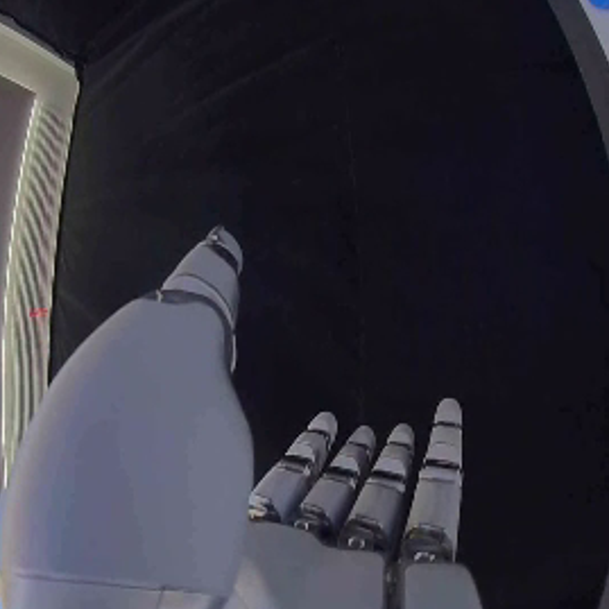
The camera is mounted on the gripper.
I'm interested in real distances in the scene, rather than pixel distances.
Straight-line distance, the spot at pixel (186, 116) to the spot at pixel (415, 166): 65.6 centimeters.
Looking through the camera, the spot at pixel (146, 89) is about 92.0 centimeters away.
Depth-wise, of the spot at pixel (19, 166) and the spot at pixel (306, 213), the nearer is the spot at pixel (306, 213).
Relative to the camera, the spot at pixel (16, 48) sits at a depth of 95.8 centimeters.
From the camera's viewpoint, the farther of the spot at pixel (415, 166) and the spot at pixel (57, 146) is the spot at pixel (57, 146).
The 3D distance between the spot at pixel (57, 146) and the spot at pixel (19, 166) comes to 21.7 centimeters.
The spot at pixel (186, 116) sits 81.8 centimeters from the camera.
